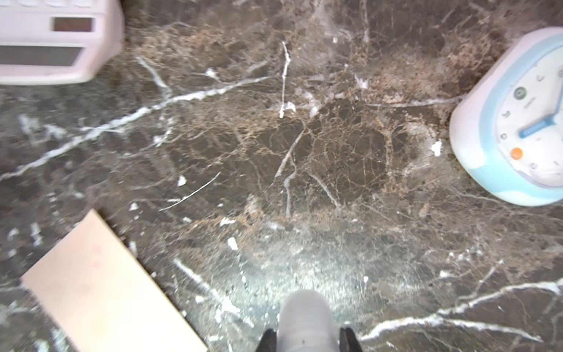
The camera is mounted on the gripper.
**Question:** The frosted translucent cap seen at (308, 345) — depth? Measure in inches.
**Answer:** 3.2 in

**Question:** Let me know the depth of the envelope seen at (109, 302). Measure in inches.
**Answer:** 9.8 in

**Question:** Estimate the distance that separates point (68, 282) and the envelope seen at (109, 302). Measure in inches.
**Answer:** 1.7 in

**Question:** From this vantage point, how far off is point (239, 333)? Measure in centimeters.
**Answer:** 23.4 cm

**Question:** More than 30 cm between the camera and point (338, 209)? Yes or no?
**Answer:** No

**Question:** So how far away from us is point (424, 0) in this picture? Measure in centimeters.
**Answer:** 17.7 cm

